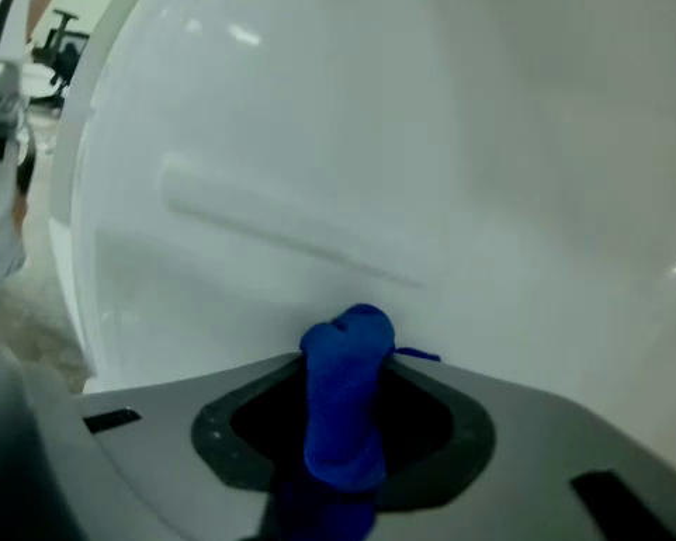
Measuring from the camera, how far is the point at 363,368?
0.322ft

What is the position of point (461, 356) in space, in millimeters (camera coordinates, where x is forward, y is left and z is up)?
(111, -72, -51)

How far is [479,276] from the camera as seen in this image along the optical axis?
0.336ft

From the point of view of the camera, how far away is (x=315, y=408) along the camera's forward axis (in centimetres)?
10.0

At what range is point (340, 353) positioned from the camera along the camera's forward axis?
10.0 centimetres

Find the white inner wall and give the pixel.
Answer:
[450,152]

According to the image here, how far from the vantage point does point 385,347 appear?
4.03 inches

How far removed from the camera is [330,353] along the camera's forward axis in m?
0.100

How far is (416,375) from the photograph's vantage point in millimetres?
81

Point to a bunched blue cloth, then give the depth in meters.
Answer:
(347, 405), 0.099 meters

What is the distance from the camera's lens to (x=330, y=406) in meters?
0.099

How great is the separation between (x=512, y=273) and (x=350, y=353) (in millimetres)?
99

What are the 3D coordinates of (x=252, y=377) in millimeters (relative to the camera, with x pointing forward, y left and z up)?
(80, 35, -44)
